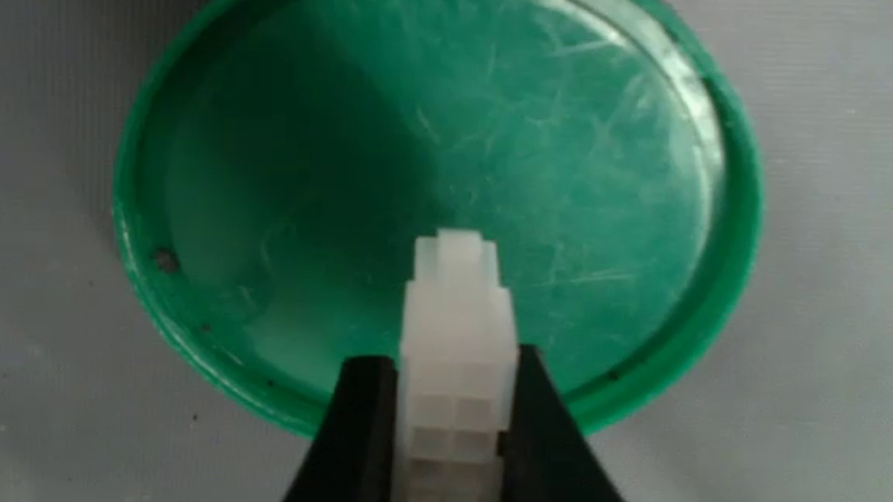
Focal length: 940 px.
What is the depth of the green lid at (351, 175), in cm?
12.3
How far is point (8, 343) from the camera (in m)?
0.15
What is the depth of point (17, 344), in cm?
15.1
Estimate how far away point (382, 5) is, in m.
0.12
